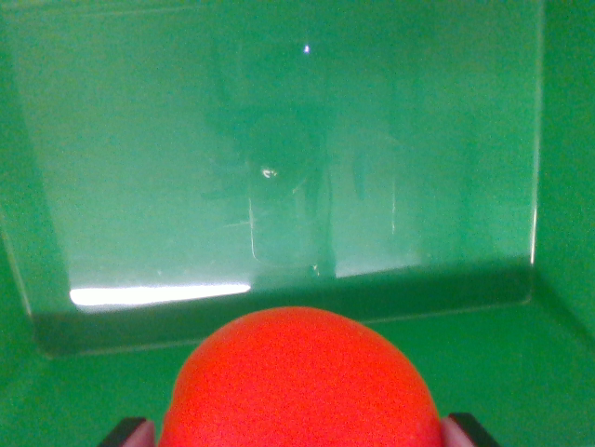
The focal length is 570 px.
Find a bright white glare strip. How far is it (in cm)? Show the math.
Position in the image: (158, 295)
Endpoints: (70, 297), (243, 292)
Size in pixels = √((243 - 70)² + (297 - 292)²) = 173 px
Physical size ≈ 11.2 cm
Depth = focal length × physical size / size in pixels = 570 × 11.2 / 173 = 36.9 cm
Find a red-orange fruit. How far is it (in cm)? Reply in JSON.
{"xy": [299, 382], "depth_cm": 12.0}
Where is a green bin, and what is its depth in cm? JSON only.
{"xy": [558, 185], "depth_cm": 35.4}
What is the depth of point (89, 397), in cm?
35.7
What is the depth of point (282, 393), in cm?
11.8
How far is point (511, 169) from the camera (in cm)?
36.6
